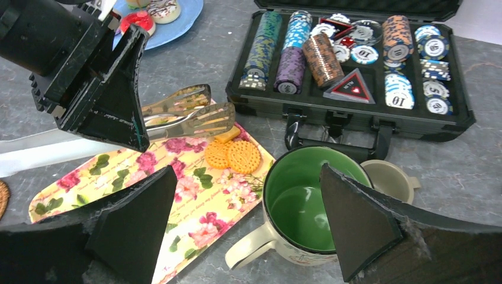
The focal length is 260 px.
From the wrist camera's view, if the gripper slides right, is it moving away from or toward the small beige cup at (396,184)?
Toward
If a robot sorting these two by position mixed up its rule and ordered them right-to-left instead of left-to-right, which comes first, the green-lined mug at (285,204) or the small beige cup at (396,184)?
The small beige cup
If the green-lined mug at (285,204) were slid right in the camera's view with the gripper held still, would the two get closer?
No
